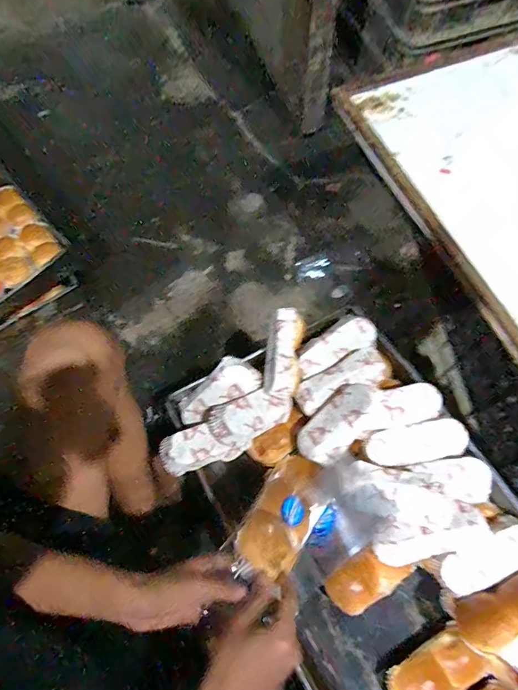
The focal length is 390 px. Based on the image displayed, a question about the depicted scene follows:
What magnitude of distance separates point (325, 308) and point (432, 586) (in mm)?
628

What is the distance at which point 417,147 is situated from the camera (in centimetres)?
73.7

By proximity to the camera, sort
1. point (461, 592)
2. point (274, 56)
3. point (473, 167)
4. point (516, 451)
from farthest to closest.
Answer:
point (274, 56)
point (473, 167)
point (516, 451)
point (461, 592)

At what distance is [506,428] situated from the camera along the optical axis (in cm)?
65.8

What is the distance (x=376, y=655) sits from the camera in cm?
51.4

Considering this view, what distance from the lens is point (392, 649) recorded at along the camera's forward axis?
517mm

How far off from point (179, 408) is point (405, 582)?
0.442 meters

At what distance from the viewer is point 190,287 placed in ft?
3.428

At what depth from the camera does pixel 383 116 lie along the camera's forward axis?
755mm

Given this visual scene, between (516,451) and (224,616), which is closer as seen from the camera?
(224,616)

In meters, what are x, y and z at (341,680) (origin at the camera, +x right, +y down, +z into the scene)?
(0.116, 0.473, 0.500)

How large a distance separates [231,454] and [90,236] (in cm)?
63.4

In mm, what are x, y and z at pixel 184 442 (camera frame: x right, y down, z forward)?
(-108, 143, 555)

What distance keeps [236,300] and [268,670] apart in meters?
0.836

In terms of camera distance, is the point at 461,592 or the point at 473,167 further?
the point at 473,167

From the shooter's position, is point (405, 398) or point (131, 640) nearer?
point (131, 640)

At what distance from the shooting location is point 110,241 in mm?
974

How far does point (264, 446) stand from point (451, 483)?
28.0 cm

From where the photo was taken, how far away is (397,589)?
54.0cm

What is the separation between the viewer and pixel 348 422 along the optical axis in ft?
1.832

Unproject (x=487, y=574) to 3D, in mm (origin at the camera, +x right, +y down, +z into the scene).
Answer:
(308, 310, 499)

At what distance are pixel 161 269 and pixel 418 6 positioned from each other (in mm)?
850

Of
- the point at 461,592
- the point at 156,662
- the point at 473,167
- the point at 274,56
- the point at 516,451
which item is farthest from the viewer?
the point at 274,56
